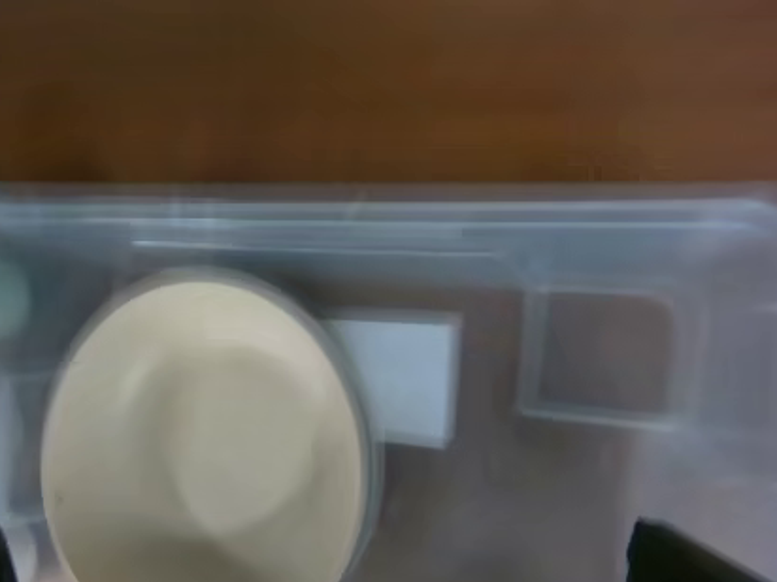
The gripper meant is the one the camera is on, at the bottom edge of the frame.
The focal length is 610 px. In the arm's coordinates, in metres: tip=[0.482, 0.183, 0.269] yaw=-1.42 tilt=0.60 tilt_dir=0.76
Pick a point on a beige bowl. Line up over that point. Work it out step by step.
Beige bowl: at (204, 434)
Where the gripper would land: (485, 422)
Offset right in the picture ≈ -0.171 m
Offset up in the picture ≈ -0.011 m
Picture right, in the arm's axes = (cos(yaw), sin(yaw)) = (cos(-1.42), sin(-1.42)) = (0.150, -0.989)
Picture up, in the arm's axes = (-sin(yaw), cos(yaw)) = (0.989, 0.150)
Move = offset right · picture right + offset up · picture up = -0.171 · (0.150, -0.989) + (-0.011) · (0.989, 0.150) = (-0.037, 0.167) m
Target = tip + move = (0.482, 0.183) + (-0.037, 0.167) = (0.445, 0.350) m
Distance to move = √((-0.037)² + 0.167²) = 0.171 m
Already lined up (within 0.02 m)? 0.171 ≥ 0.02, so no
